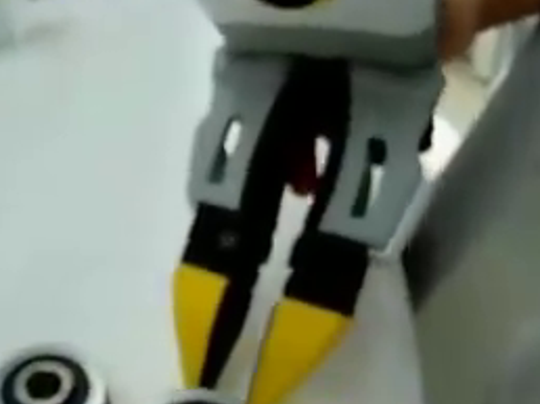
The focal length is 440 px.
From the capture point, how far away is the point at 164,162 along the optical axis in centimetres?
30.0

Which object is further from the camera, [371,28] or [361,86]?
[361,86]

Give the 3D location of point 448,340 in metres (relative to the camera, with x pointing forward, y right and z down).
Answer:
(0.205, 0.092, 0.067)

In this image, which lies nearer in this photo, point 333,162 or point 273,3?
point 273,3

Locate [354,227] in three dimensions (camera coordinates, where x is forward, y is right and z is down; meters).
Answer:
(0.131, 0.025, 0.007)

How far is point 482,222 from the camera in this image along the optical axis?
0.717 feet

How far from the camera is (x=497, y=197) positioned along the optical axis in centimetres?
21.4

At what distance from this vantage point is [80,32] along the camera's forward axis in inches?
27.93

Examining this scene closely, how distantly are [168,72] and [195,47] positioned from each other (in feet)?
0.46

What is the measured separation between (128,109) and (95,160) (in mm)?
103

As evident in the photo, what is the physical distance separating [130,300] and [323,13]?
0.14 metres

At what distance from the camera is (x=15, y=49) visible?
0.60 m

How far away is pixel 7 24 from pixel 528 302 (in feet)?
2.61

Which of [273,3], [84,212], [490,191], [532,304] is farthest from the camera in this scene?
[84,212]

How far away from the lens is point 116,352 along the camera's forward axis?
0.530 ft

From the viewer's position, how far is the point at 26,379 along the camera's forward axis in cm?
12.0

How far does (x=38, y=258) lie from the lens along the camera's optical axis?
202 millimetres

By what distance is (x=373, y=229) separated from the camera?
0.426 ft

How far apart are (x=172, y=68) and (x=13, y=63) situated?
0.24 meters

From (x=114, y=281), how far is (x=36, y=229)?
0.07m

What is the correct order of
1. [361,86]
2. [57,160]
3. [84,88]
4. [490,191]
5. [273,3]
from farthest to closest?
[84,88] → [57,160] → [490,191] → [361,86] → [273,3]

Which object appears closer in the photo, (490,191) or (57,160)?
(490,191)

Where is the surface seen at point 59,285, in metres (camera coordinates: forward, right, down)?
(0.188, -0.097, 0.039)
